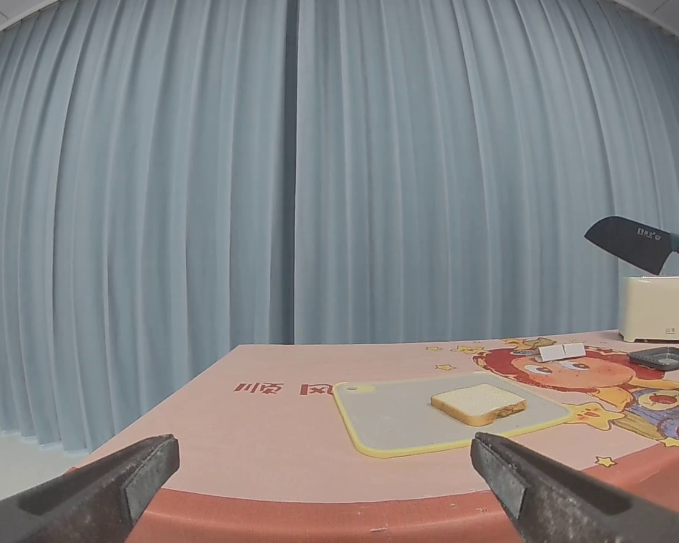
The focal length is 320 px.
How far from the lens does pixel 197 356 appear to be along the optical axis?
1.218 meters

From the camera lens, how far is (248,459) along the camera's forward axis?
23.3 cm

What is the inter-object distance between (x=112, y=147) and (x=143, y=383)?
112.1 cm

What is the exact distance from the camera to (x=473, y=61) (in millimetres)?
1305

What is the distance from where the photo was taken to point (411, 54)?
1307mm

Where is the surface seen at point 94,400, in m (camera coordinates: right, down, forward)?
(-1.171, 0.615, 1.180)

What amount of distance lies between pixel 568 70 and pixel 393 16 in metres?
0.979

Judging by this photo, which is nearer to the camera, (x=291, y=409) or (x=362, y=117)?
(x=291, y=409)

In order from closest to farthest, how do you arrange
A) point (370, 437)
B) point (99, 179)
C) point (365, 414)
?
1. point (370, 437)
2. point (365, 414)
3. point (99, 179)

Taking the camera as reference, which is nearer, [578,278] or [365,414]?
[365,414]

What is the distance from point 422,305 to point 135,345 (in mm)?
1262

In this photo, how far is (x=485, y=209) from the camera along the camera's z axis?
4.158 ft

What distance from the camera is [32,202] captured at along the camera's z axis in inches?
46.63

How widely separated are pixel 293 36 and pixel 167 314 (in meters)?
1.412

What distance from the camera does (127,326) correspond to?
3.988ft

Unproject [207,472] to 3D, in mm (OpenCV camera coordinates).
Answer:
(-103, 159, 208)

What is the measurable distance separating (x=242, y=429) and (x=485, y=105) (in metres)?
1.575

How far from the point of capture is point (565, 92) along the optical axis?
1.319 meters

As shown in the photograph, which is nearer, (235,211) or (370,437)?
(370,437)

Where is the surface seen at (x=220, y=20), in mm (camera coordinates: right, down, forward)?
(-573, -1276, 1275)

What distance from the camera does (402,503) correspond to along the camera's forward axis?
0.180 meters

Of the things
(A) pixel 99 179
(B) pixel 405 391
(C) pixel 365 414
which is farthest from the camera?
(A) pixel 99 179

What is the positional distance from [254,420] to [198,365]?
1057mm
